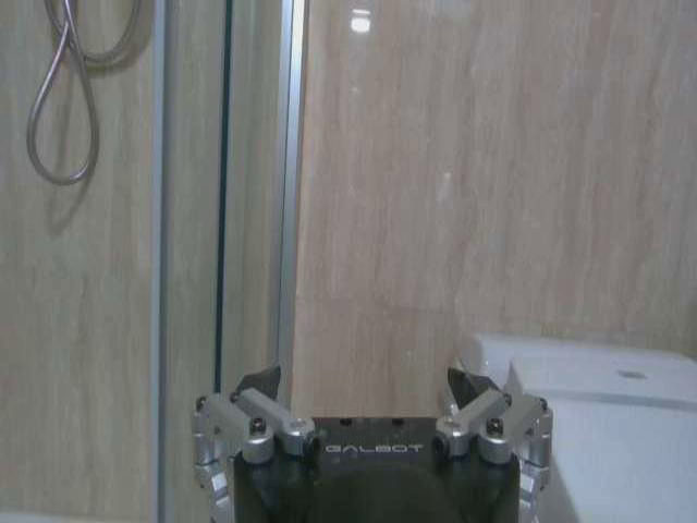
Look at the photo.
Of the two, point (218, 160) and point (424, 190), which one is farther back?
Probably point (424, 190).
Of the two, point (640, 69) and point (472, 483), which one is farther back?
Probably point (640, 69).
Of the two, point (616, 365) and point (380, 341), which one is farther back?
Probably point (380, 341).
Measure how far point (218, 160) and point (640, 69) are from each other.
About 87.6cm.
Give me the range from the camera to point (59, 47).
Roughly 72.8cm from the viewpoint.
